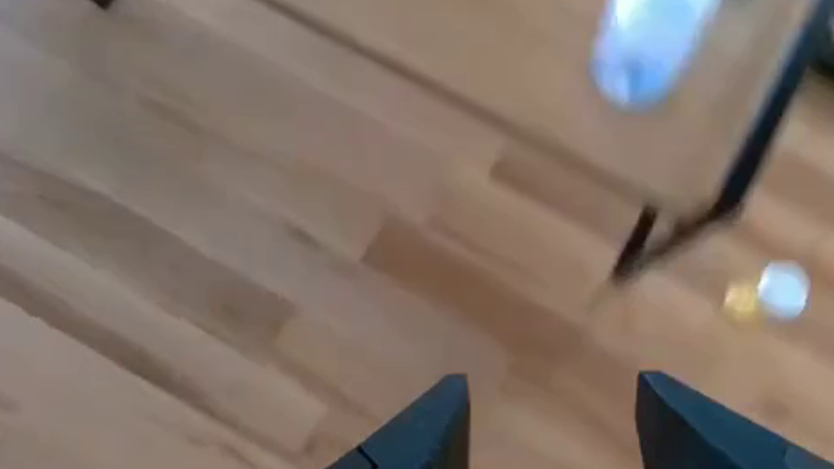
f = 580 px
Suppose another picture is butted against this photo's right edge. Is the small yellowish bottle near (765, 296) nearer that shared border than the opposite edge?
yes
For the quickest grab of the shelf leg near (641, 242), should the gripper parked at the right or left edge of the picture be used?
right
